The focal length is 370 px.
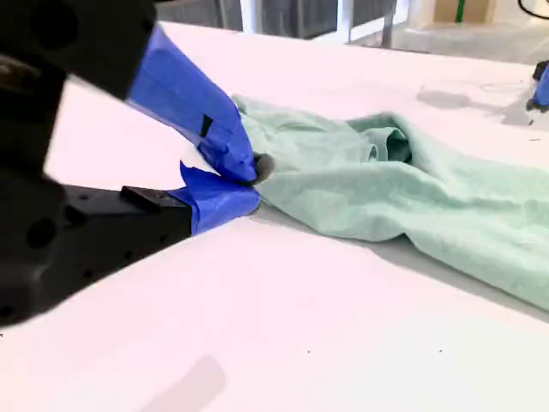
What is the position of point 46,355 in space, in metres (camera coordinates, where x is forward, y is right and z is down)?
(0.172, -0.112, 0.078)

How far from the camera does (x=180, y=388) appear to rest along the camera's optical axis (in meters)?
0.155

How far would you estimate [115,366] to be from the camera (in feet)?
0.542

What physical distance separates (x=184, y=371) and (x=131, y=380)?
0.021 metres

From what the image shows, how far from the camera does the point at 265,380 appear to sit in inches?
6.13

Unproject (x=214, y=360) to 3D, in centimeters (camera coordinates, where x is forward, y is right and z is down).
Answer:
(16.5, -3.5, 7.8)

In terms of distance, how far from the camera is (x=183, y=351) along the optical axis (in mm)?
170

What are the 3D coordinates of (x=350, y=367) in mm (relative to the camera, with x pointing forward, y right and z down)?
(160, 24, 79)

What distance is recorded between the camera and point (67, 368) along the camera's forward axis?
0.542ft

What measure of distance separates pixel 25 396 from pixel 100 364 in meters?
0.029

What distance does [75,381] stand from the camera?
0.160 m

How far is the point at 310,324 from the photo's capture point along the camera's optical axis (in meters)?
0.179

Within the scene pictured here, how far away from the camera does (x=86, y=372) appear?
16.3 cm

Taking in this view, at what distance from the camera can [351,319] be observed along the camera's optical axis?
18.0 centimetres
